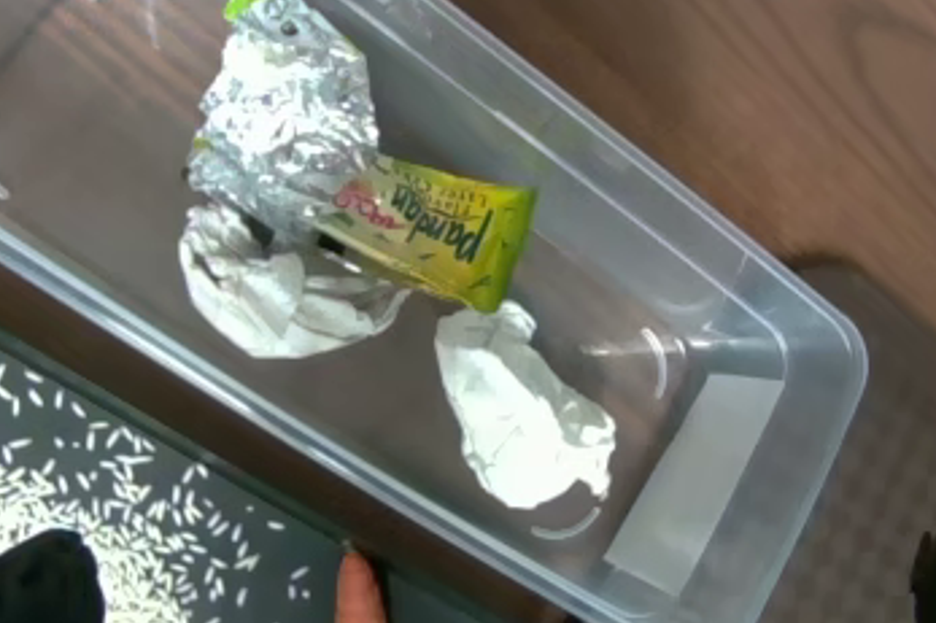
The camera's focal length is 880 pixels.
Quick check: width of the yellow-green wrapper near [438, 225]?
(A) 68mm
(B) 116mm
(A) 68mm
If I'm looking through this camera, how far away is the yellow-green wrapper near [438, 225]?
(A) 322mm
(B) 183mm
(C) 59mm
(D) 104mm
(A) 322mm
